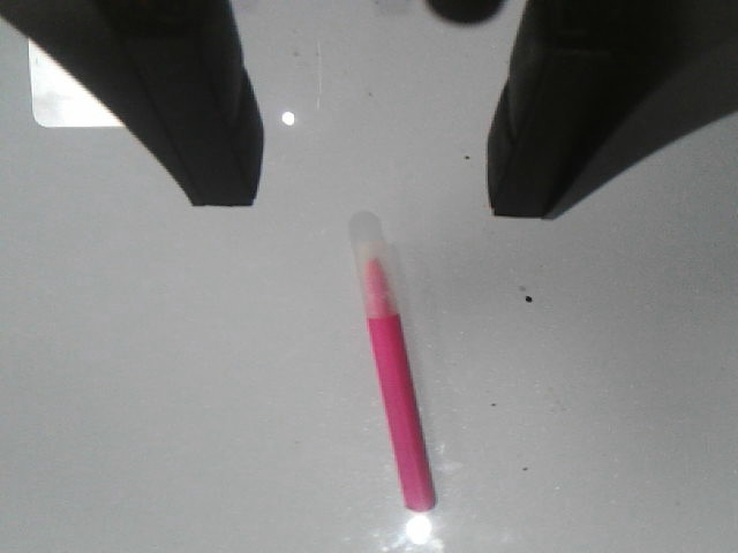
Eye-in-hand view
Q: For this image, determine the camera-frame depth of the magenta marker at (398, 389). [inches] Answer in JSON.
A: {"value_in": 10.1}
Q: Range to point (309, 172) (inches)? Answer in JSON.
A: {"value_in": 10.1}
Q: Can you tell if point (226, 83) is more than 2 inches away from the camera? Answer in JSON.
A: {"value": true}
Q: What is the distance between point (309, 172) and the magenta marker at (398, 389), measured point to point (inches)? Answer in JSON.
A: {"value_in": 4.2}
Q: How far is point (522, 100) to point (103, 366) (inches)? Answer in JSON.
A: {"value_in": 9.4}
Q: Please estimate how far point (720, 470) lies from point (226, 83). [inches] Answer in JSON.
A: {"value_in": 11.8}
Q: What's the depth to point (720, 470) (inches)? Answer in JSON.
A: {"value_in": 11.1}
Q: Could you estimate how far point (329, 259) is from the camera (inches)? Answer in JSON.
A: {"value_in": 10.3}
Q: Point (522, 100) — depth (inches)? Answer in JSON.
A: {"value_in": 3.4}
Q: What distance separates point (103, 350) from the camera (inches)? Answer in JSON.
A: {"value_in": 10.4}
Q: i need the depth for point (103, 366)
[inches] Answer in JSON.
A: {"value_in": 10.4}
